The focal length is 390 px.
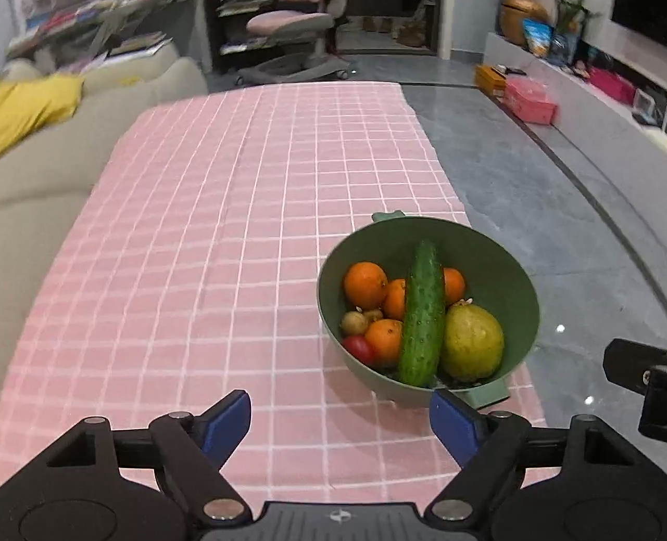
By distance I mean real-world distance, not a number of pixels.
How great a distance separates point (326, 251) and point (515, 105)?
181.8cm

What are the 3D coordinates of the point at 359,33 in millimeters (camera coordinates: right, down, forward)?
(235, -2291, 3247)

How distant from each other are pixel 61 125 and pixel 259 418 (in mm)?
1093

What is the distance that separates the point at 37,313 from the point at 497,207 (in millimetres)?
1251

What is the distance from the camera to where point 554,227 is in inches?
44.61

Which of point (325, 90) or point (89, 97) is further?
point (89, 97)

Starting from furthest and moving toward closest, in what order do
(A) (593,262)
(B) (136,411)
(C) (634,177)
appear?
(C) (634,177), (A) (593,262), (B) (136,411)

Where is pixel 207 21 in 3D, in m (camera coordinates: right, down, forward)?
(-0.837, -1.690, 2.129)

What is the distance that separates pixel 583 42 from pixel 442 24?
3.622 ft

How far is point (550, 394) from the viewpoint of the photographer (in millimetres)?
738

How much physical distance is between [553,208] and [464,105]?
919 mm

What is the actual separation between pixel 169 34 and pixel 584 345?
9.354ft

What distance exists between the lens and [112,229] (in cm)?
53.4

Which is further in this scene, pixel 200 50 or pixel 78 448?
pixel 200 50

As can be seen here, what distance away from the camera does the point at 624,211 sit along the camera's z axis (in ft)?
4.004

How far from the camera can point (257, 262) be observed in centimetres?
46.4

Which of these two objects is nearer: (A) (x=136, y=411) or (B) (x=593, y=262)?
(A) (x=136, y=411)

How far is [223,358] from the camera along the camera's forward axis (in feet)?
1.218

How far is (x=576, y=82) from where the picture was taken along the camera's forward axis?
147.3 cm

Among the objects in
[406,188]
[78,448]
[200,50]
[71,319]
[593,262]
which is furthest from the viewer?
[200,50]

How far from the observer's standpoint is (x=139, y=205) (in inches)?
22.59

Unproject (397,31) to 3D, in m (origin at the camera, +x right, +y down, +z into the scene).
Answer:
(0.567, -2.222, 3.094)

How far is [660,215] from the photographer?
1.089m
